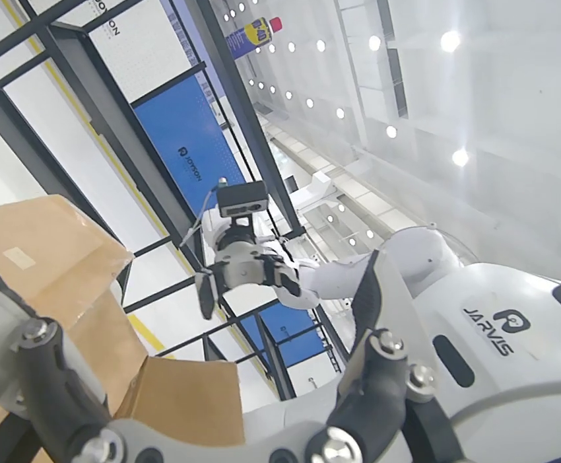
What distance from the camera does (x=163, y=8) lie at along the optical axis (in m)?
2.464

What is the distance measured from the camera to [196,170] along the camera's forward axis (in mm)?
3143

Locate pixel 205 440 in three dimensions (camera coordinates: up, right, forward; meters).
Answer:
(-0.203, -0.070, 0.288)

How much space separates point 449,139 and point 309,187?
2.243 meters

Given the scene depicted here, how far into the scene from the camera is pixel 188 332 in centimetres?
266.9

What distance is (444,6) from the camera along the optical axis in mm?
3971

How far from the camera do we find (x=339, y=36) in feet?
17.015

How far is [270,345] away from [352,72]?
16.525ft

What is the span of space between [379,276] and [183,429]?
0.942ft

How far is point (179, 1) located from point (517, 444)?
3.223 metres

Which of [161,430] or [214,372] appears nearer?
[161,430]

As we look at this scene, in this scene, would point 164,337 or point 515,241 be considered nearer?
point 164,337

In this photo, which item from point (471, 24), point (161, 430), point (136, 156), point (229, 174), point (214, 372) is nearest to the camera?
point (161, 430)

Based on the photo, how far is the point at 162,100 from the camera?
275.6cm

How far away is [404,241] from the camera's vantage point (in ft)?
2.073

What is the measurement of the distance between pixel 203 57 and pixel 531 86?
346.3cm

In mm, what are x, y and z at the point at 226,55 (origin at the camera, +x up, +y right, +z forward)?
(410, -123, 725)

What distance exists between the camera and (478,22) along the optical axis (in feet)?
12.432

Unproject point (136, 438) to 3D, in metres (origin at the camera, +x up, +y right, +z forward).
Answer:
(-0.041, -0.028, 0.056)

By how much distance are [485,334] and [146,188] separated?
30.20 inches

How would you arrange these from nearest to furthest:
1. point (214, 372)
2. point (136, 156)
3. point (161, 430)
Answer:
point (161, 430) < point (214, 372) < point (136, 156)

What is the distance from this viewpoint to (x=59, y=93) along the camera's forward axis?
7.409 ft
